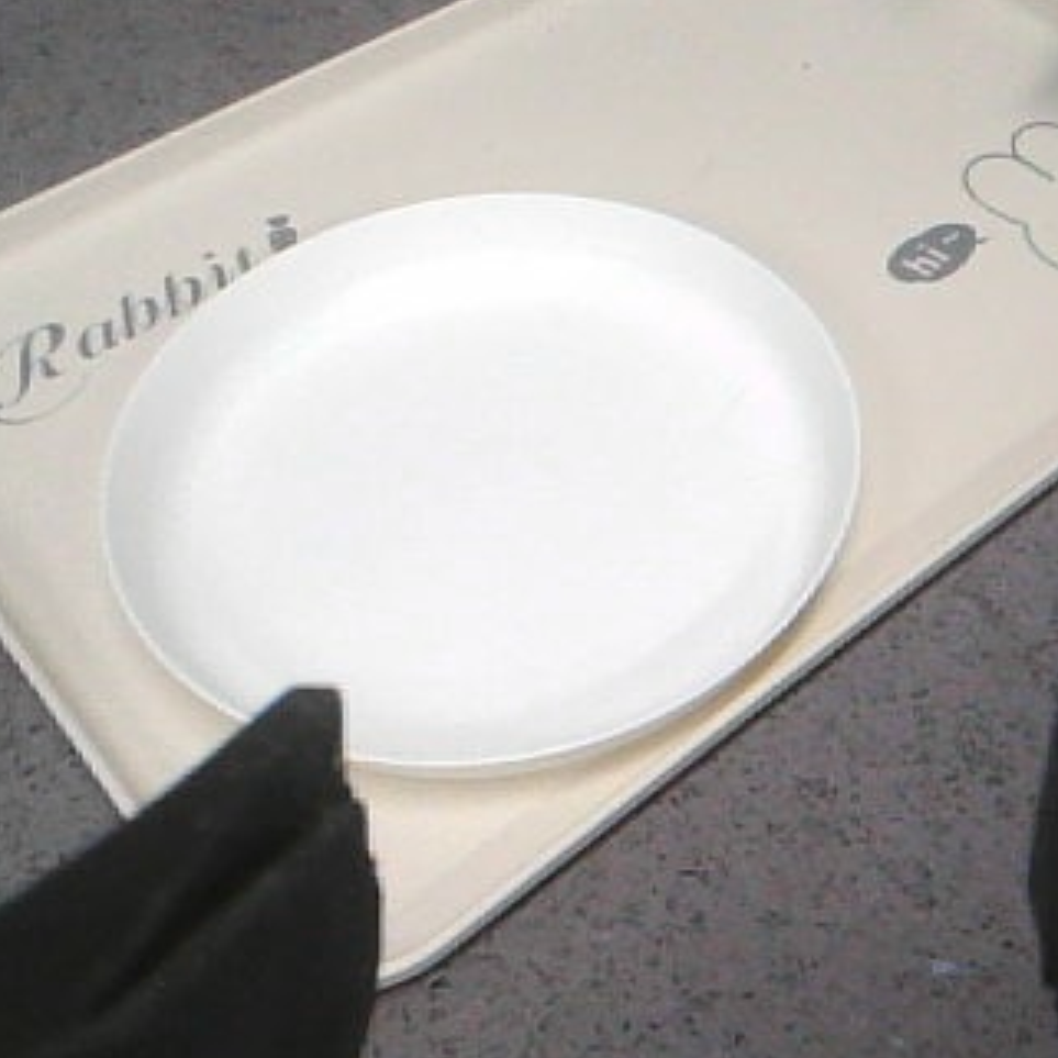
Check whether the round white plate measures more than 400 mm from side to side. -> no
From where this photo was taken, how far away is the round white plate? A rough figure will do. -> 411 mm
